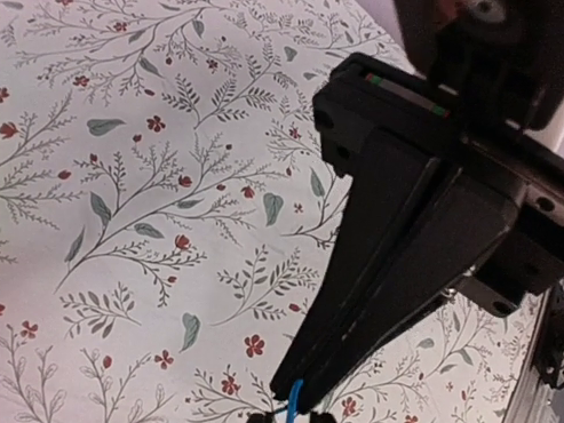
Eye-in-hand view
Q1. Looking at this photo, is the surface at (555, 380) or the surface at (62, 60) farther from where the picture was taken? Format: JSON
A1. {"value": "surface at (555, 380)"}

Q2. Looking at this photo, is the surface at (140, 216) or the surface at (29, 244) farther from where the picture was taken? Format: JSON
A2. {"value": "surface at (140, 216)"}

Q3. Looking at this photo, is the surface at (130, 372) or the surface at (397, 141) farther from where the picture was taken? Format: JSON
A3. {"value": "surface at (130, 372)"}

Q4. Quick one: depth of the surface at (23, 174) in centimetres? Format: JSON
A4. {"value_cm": 24.5}

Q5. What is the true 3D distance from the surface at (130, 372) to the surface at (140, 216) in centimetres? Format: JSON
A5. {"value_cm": 11.3}

